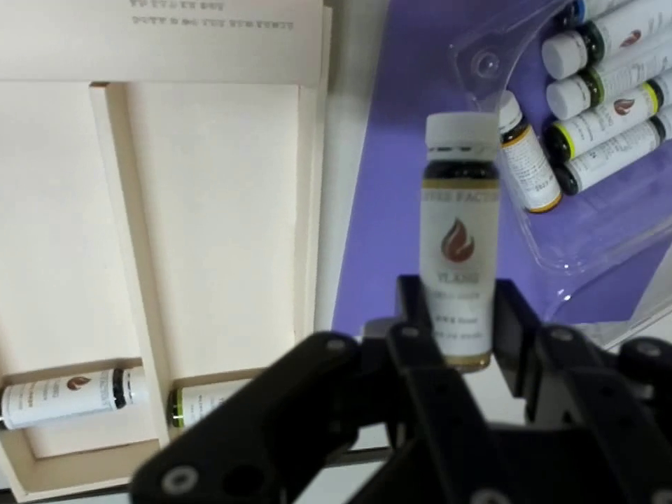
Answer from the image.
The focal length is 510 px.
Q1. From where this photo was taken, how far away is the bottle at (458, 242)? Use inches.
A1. about 6.3 inches

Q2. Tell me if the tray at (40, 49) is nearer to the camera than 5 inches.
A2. nope

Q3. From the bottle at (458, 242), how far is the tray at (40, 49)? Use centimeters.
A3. about 17.2 centimeters

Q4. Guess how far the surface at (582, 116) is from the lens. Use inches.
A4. about 11.0 inches

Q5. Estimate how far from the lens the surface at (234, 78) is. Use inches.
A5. about 8.7 inches

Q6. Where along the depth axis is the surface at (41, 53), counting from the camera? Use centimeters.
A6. about 20.2 centimeters

